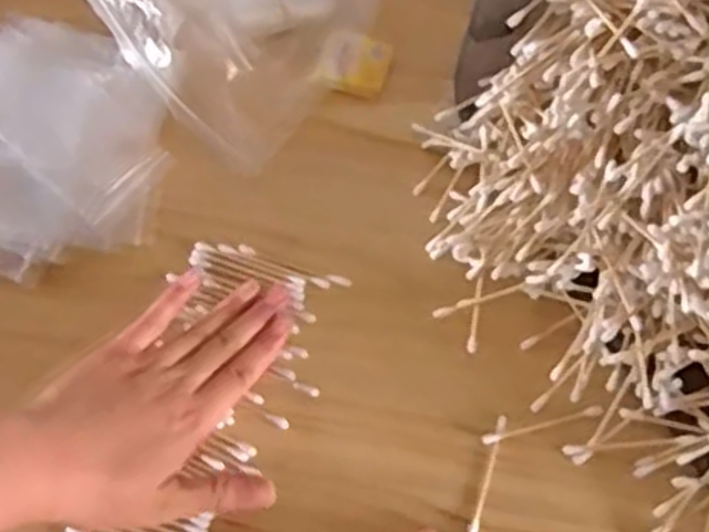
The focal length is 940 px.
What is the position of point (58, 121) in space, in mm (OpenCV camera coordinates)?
(-193, -94, 606)

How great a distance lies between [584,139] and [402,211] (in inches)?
4.91

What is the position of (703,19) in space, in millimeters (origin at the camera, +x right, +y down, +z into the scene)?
(188, -133, 511)

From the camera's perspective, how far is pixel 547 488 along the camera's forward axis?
1.735ft

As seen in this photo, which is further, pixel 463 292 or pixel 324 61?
pixel 324 61

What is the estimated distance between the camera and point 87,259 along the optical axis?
0.577 metres

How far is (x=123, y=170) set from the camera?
0.596 metres

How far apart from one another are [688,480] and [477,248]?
0.169m

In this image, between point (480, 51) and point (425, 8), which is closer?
point (480, 51)

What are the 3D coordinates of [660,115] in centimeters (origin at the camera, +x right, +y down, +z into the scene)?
(17.0, -8.4, 52.9)

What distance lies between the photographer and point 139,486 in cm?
46.7

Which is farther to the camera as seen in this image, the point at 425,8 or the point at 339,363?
the point at 425,8

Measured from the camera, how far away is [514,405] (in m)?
0.546

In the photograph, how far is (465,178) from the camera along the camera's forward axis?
1.939 feet

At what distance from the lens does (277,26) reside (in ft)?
2.063

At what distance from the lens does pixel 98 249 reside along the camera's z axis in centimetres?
57.9

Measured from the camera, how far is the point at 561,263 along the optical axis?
0.541 metres

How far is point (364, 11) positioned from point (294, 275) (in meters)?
0.209

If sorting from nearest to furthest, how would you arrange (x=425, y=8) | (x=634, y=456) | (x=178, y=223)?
(x=634, y=456), (x=178, y=223), (x=425, y=8)

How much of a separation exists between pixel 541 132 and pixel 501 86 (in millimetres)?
43

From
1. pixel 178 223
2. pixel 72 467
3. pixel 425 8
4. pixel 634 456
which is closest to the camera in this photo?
pixel 72 467

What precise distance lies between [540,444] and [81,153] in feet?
1.097

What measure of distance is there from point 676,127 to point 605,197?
0.052 meters
